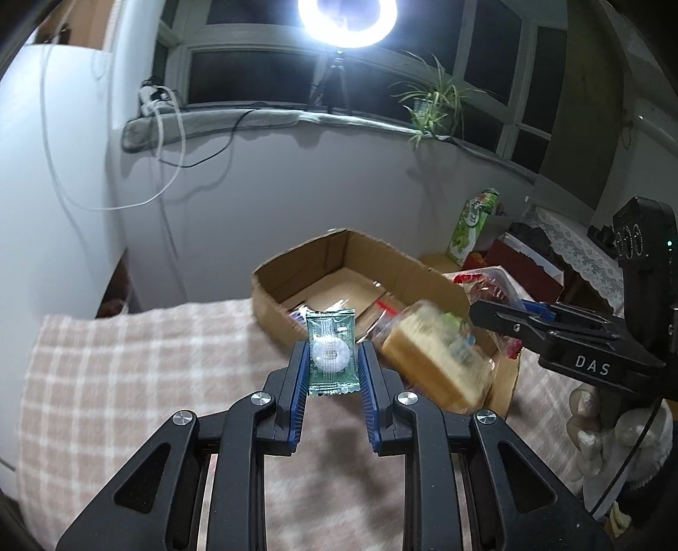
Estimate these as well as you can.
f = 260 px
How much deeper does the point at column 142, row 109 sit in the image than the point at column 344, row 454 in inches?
~10.6 inches
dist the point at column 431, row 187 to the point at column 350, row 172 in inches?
~11.5 inches
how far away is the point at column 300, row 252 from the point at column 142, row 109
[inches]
~26.5 inches
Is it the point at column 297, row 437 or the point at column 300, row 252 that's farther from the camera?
the point at column 300, row 252
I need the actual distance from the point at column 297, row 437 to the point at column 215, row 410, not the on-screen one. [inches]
~6.2 inches
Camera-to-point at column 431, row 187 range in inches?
~29.7 inches
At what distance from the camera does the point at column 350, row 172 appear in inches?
~25.1 inches
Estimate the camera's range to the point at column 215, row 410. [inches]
~7.3 inches
